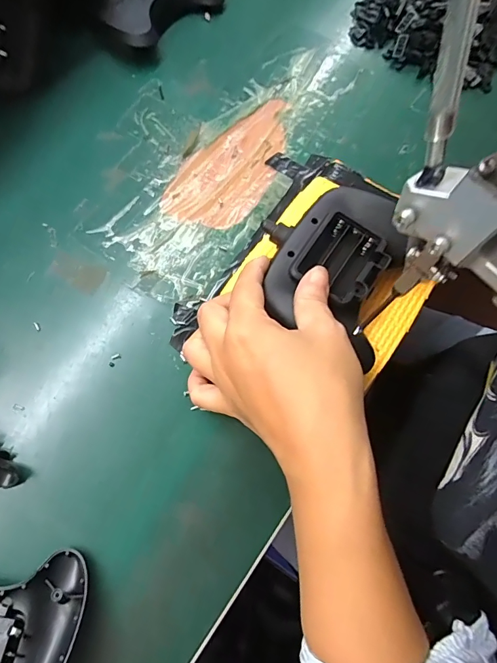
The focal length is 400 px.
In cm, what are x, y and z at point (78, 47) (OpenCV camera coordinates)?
(-15.8, -25.6, 37.0)

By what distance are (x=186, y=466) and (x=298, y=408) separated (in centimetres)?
10.6

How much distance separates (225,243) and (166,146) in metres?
0.109

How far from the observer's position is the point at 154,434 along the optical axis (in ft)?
0.863

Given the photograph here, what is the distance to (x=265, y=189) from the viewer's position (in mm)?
350

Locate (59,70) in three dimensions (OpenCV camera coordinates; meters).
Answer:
(-0.174, -0.235, 0.365)

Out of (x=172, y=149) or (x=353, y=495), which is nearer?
(x=353, y=495)

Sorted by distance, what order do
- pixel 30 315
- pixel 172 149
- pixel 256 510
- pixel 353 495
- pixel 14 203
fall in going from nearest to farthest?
pixel 353 495 → pixel 256 510 → pixel 30 315 → pixel 14 203 → pixel 172 149

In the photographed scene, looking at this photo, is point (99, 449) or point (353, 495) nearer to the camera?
point (353, 495)

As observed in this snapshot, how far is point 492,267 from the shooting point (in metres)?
0.159

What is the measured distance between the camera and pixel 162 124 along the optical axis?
366 millimetres

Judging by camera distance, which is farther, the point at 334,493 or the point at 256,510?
the point at 256,510

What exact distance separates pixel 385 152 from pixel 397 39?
12.5 cm

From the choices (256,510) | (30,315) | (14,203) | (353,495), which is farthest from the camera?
(14,203)

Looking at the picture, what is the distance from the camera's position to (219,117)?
376 millimetres

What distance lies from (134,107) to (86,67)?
6.3 centimetres

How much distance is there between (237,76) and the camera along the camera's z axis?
396 mm

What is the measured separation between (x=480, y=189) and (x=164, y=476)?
22.0cm

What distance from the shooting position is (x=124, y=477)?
25.0 cm

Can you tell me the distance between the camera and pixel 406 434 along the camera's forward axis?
1.158 ft

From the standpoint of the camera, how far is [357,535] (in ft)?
0.567

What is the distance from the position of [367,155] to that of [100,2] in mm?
276

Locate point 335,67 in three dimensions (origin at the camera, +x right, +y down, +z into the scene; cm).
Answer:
(7.4, -23.9, 41.3)
